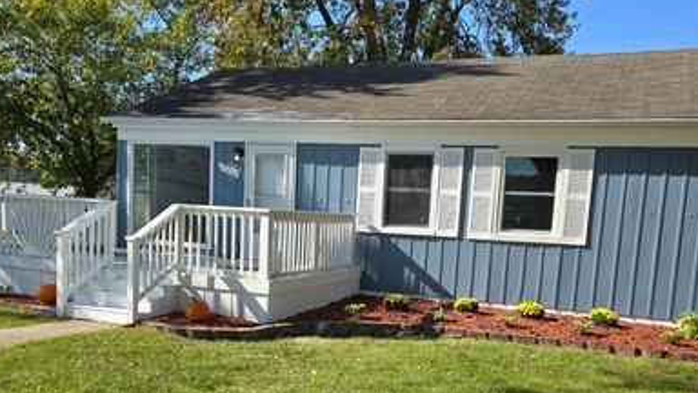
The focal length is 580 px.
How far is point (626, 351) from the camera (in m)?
6.219
